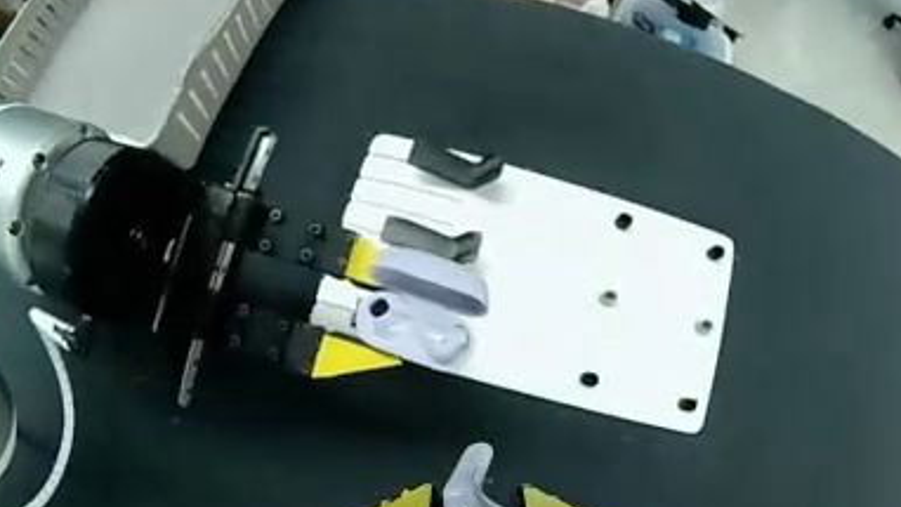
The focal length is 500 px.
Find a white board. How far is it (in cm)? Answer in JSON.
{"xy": [607, 288], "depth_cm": 35.5}
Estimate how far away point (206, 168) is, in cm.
36.6
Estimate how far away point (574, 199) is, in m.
0.365
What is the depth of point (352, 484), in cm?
33.1
